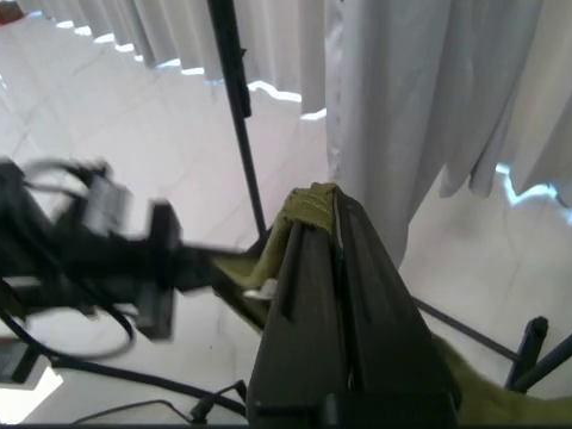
Query: distance from camera to pixel <228, 130>? (Unit: m)
Result: About 1.539 m.
Query: which of pixel <173, 364> and pixel <78, 78> does the camera see from farther away
Result: Pixel <78, 78>.
Query: At what distance from the camera does pixel <471, 311> appear? (Unit: m)
Result: About 0.966 m.
Query: How far off is pixel <165, 62> from whoever took this picture? (Unit: m)
Result: About 1.949 m.
Query: Estimate the camera's range to pixel <502, 227>. (Unit: m)
Result: About 1.128 m.
Query: How far is pixel <78, 78> away from pixel <518, 309>? (Unit: m)
Result: About 2.121 m.
Query: In the actual world, pixel <471, 311> is how far from pixel <173, 364>? (Unit: m)
Result: About 0.751 m.
